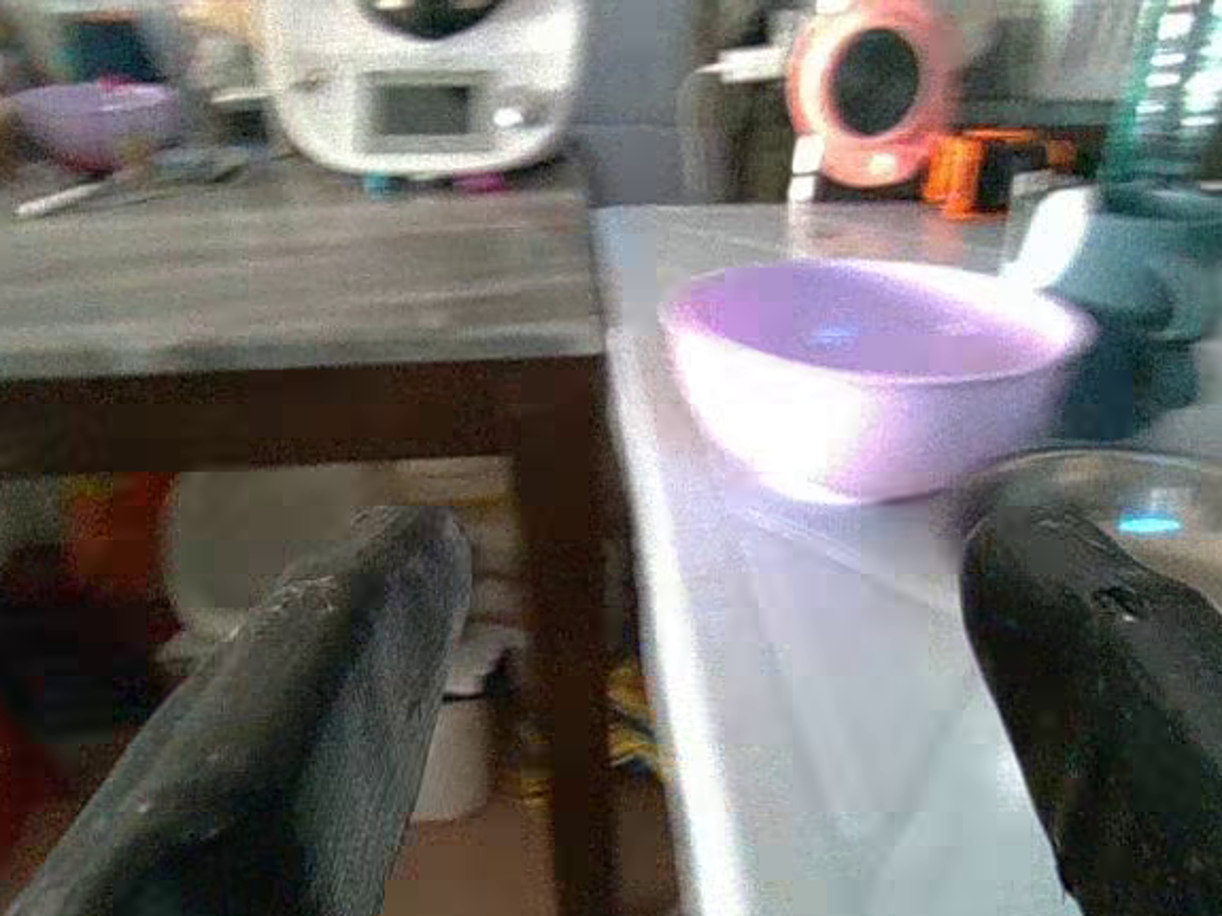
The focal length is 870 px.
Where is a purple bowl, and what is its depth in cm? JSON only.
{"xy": [857, 379], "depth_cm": 25.2}
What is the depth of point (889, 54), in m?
0.70
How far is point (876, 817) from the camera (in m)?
0.19
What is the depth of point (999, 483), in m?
0.27
